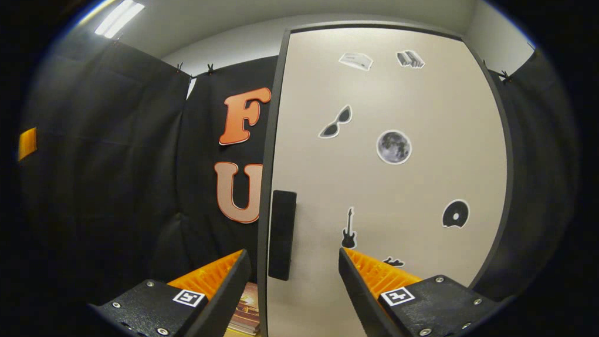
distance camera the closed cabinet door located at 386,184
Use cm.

22.5

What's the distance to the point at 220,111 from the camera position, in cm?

96.1

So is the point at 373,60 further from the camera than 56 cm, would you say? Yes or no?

no

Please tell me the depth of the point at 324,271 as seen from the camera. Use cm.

24.0

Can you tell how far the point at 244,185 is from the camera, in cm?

83.3

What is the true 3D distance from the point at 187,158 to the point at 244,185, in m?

0.458

